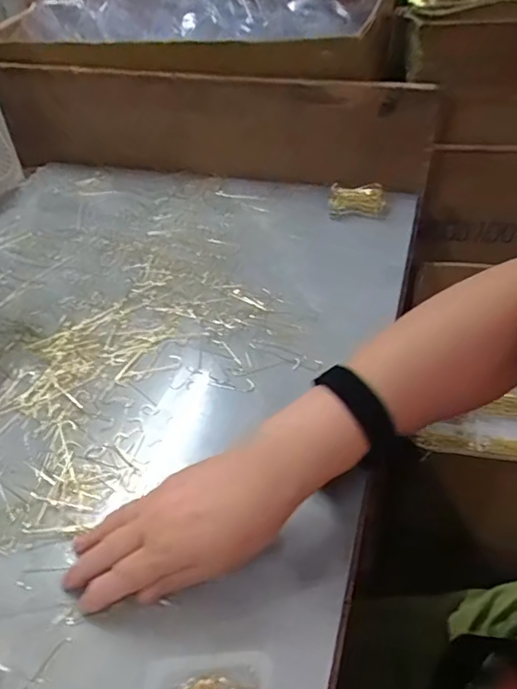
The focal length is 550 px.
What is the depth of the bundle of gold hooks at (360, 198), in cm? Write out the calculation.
Opposite edges: (328, 200), (386, 200)
Physical size ≈ 7.9 cm
Size in the image = 386 − 328 = 58 px
Depth = focal length × physical size ÷ size in the image = 550 × 7.9 ÷ 58 = 74.9 cm
